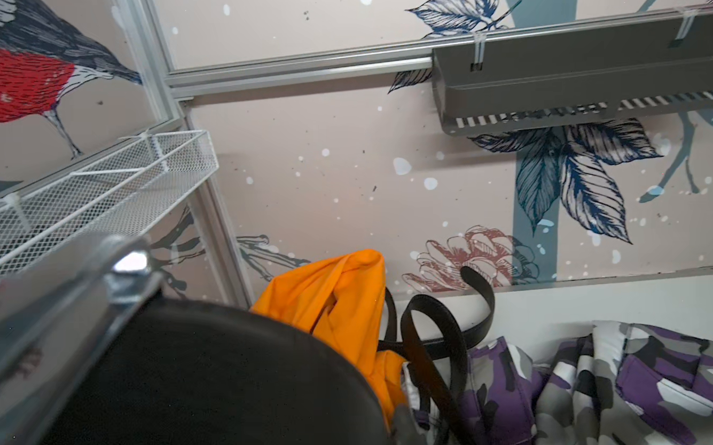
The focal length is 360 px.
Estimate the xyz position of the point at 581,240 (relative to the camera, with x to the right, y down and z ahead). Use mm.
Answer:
(435, 32, 668)

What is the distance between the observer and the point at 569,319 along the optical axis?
23.34 inches

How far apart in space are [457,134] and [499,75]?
5.33 inches

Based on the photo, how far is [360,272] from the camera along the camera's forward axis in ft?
1.588

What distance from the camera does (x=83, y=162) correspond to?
42.0 cm

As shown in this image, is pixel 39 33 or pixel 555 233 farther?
pixel 555 233

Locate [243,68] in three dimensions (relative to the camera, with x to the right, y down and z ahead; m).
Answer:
(-0.167, -0.216, 0.548)

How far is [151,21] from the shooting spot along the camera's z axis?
533mm

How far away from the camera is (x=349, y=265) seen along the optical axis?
19.56 inches

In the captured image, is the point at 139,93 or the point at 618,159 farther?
the point at 618,159

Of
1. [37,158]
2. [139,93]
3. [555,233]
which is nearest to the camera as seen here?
[37,158]

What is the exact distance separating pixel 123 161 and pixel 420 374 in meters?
0.430

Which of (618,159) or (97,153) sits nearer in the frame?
(97,153)

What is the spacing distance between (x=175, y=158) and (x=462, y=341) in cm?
45.5

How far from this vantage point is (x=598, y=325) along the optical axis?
47.8cm

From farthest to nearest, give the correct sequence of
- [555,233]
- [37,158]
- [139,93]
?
[555,233]
[139,93]
[37,158]

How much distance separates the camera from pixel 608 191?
62.5 centimetres

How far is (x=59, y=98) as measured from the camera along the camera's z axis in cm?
42.1

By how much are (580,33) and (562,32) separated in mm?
26

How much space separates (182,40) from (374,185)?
0.364 metres

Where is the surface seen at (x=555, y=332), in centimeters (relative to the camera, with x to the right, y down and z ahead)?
(33.0, 16.9, 57.5)

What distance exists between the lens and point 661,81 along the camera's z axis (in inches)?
15.20

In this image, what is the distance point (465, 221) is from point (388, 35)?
33.5 cm
